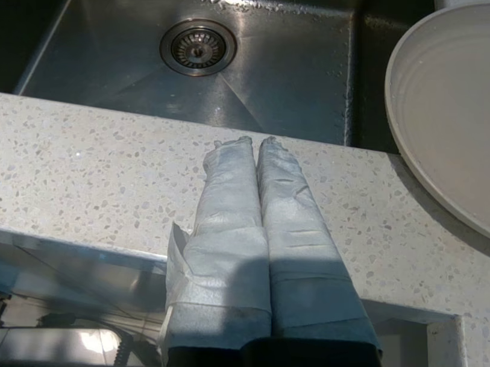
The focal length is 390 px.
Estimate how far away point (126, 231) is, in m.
0.236
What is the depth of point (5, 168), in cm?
25.9
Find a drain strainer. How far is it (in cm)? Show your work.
Pixel: (199, 42)
Opposite edges: (160, 47), (235, 47)
Size in pixels = 235 - 160 = 75 px
Real size: about 11.2 cm
Depth = focal length * real size / size in pixels = 390 * 11.2 / 75 = 58.2 cm
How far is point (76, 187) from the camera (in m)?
0.251
